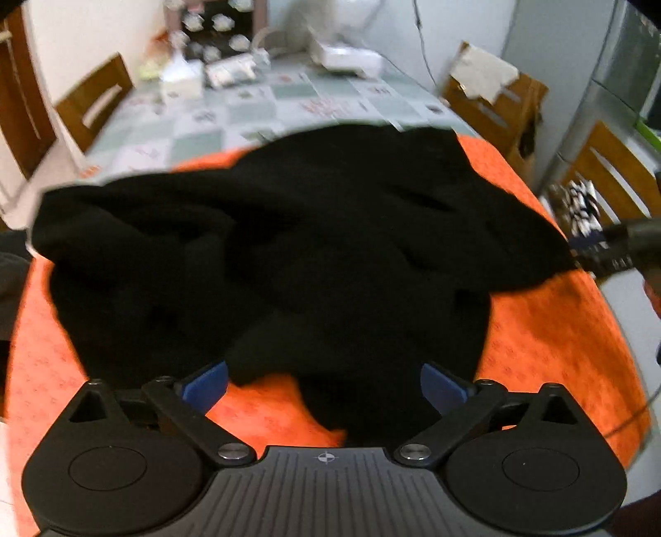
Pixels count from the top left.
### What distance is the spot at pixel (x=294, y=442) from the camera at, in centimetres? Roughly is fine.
Approximately 20 cm

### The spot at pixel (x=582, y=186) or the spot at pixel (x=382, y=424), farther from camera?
The spot at pixel (x=582, y=186)

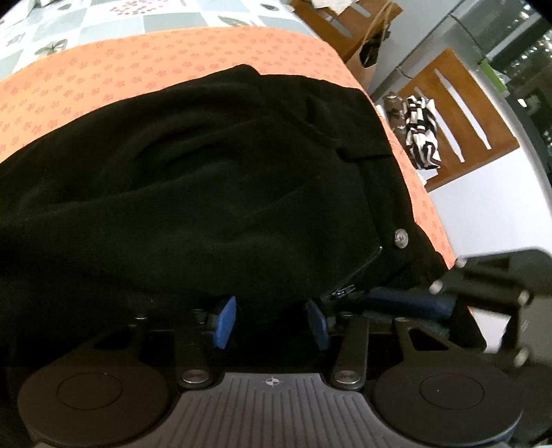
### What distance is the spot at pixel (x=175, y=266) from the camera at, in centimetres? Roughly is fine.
Approximately 14 cm

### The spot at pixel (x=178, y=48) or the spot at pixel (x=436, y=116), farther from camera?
The spot at pixel (x=436, y=116)

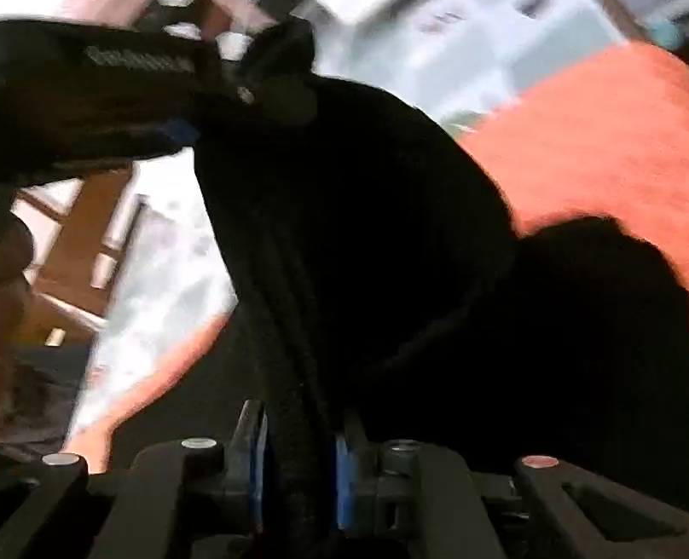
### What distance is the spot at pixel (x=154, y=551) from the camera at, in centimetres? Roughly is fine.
Approximately 6 cm

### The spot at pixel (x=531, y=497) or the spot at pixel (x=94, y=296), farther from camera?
The spot at pixel (x=94, y=296)

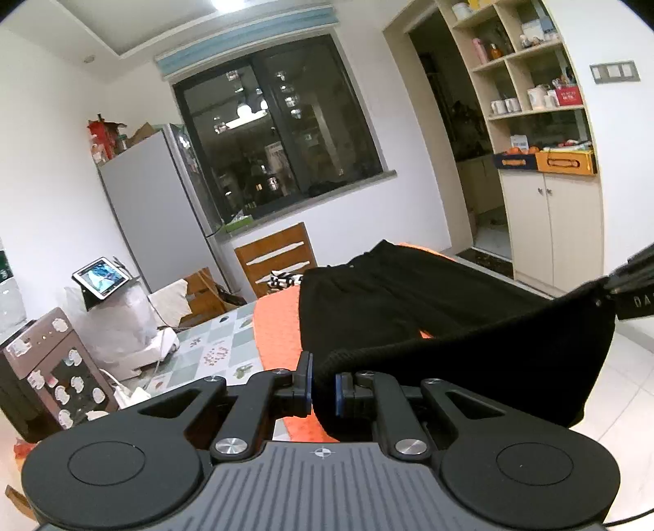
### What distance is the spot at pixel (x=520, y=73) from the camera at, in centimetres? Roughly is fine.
Approximately 113 cm

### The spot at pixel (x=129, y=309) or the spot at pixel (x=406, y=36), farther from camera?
The spot at pixel (x=406, y=36)

